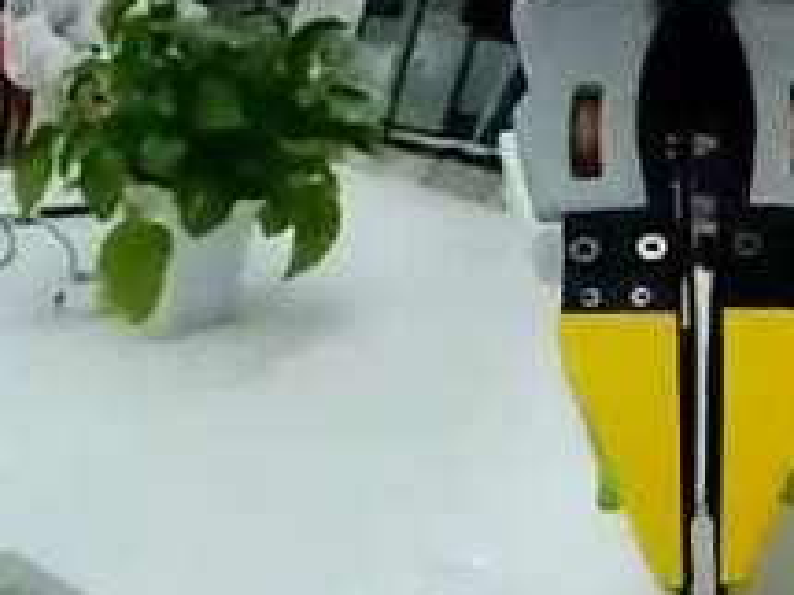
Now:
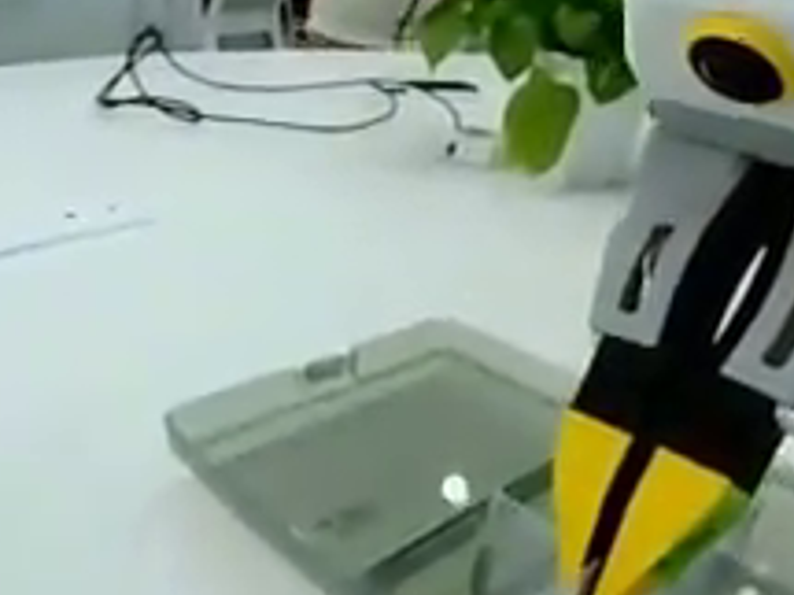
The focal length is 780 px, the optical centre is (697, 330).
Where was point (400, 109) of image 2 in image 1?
[19, 250]
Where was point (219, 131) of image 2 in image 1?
out of view
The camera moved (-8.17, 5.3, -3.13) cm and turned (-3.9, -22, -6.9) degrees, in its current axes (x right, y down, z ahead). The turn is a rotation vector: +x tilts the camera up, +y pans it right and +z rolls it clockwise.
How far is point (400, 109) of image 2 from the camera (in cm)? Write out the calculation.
Same point in image 1: (19, 250)
Lens distortion: too large to triangulate
Estimated depth ≈ 88.2 cm
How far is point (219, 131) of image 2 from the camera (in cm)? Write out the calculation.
Same point in image 1: out of view, so can't triangulate
Estimated depth ≈ 63.5 cm
